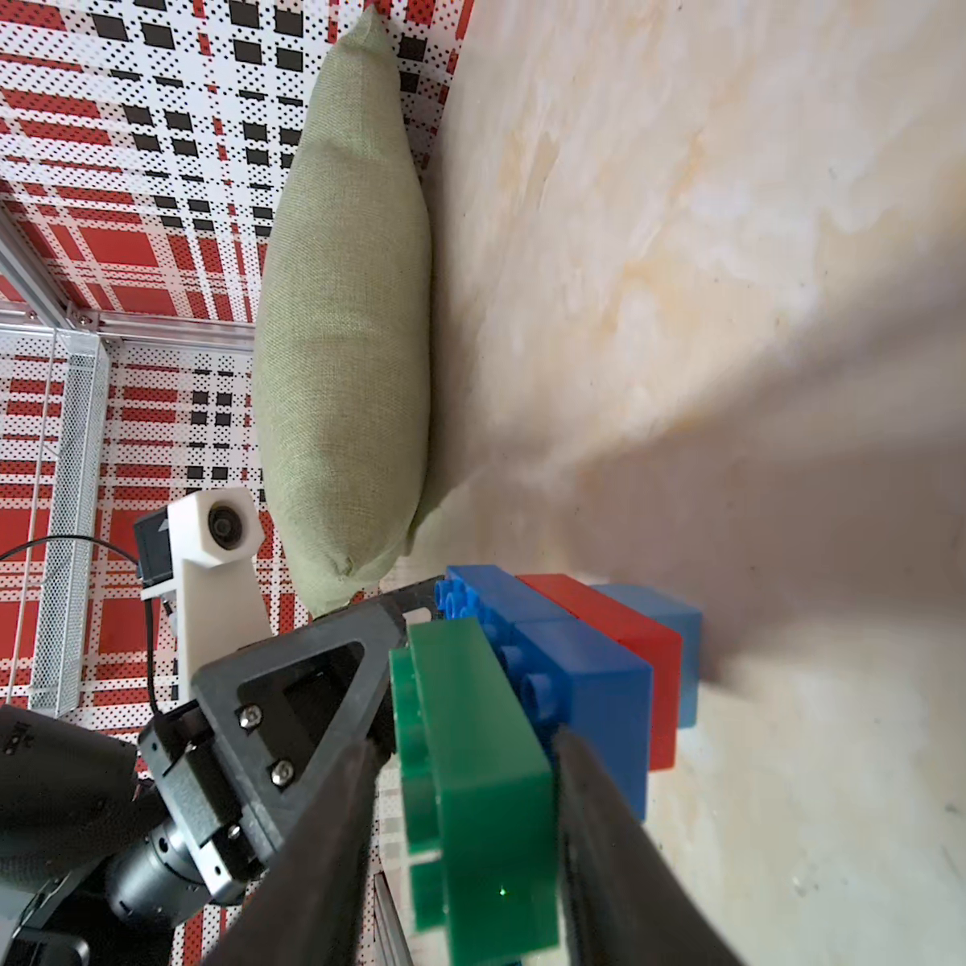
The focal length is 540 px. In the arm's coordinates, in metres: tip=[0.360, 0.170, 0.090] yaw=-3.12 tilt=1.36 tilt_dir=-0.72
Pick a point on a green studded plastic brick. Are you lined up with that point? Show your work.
Green studded plastic brick: at (481, 753)
Going straight down, the gripper lands at: (659, 770)
Error right in the image ≈ 0.012 m, ignoring height (the point only appears left of the landing spot because of the viewpoint)
Error up in the image ≈ 0.007 m
Image right, in the arm's axes = (cos(yaw), sin(yaw)) = (cos(-3.12), sin(-3.12)) = (-1.000, -0.022)
Image up, in the arm's axes = (-sin(yaw), cos(yaw)) = (0.022, -1.000)
Move = error right × image right + error up × image up = 0.012 × (-1.000, -0.022) + 0.007 × (0.022, -1.000) = (-0.012, -0.007) m
Target = tip + move = (0.360, 0.170) + (-0.012, -0.007) = (0.348, 0.163) m
Length of the move = √((-0.012)² + (-0.007)²) = 0.014 m
Lined up (within 0.02 m)? 0.014 < 0.02, so yes
